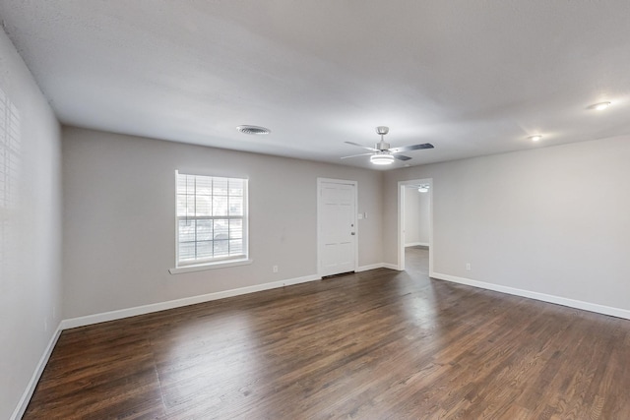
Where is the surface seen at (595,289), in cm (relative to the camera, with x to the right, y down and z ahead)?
(401, 114, 401)

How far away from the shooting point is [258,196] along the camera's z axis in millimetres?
5000

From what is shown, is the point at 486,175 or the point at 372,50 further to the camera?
the point at 486,175

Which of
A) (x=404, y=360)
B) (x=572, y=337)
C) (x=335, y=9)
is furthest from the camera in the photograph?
(x=572, y=337)

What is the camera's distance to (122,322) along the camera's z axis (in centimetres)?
361

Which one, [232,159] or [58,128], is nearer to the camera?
[58,128]

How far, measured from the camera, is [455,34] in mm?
1649

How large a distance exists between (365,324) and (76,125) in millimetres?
4332

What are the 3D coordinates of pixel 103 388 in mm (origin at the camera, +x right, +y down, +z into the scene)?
(-1719, 1450, 2279)

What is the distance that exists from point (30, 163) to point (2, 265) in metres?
0.95

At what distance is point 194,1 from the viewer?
138cm

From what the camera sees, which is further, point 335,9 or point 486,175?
point 486,175

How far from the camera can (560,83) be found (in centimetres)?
224

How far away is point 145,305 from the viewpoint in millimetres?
3924

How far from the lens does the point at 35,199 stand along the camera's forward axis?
7.78 ft

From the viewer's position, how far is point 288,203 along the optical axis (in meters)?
5.40

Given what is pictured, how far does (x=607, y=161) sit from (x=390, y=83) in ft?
12.7

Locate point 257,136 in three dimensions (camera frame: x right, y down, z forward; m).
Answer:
(-0.79, -1.02, 3.85)

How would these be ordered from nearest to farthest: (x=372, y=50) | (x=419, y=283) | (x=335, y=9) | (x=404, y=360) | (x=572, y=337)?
(x=335, y=9) → (x=372, y=50) → (x=404, y=360) → (x=572, y=337) → (x=419, y=283)

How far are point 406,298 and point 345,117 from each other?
3.11m

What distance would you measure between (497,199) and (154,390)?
219 inches

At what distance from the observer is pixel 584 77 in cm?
213

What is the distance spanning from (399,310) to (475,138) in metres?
2.65
